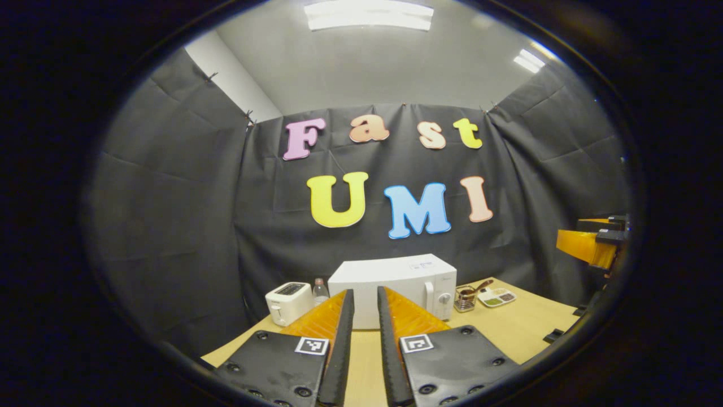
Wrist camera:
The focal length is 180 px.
Distance from the spot at (463, 174) to the spot at (248, 119)?
1. 2.572 m 2. 3.807 m 3. 1.738 m 4. 1.174 m
3. 1.738 m
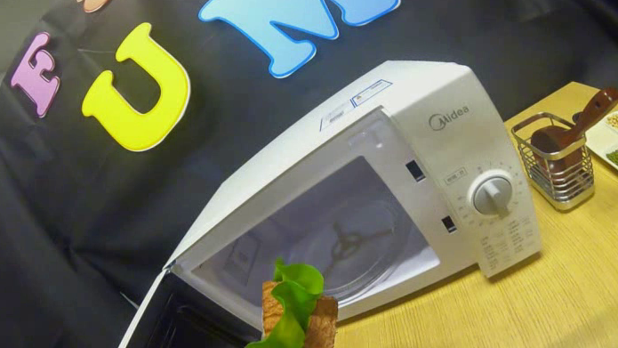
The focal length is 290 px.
Distance from the spot at (190, 59) to the spot at (68, 139)?
1. 0.243 m 2. 0.466 m
2. 0.466 m
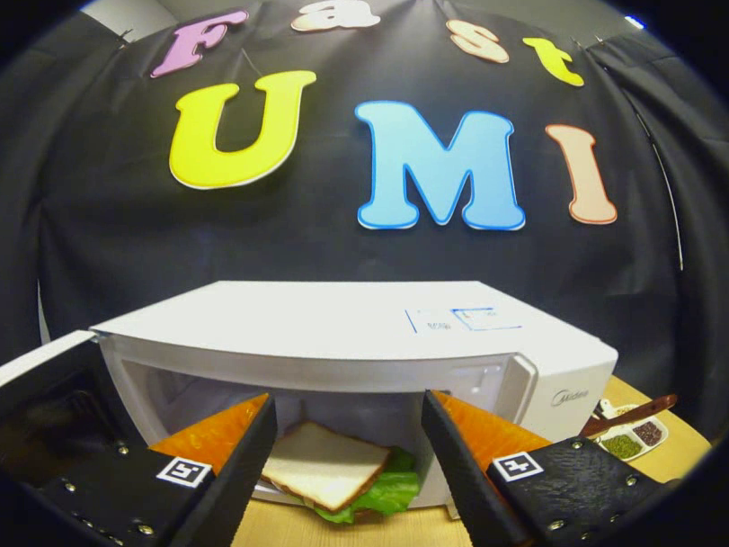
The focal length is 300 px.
Distance from the spot at (484, 460) to the spot at (145, 388)?
1. 0.264 m 2. 0.536 m
1. 0.264 m
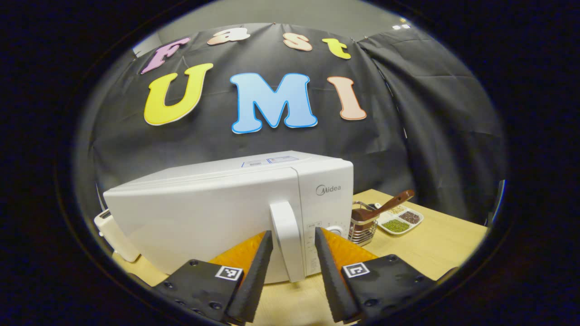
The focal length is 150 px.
Distance from the spot at (224, 141) to the spot at (180, 239)?
1. 0.293 m 2. 0.438 m
2. 0.438 m
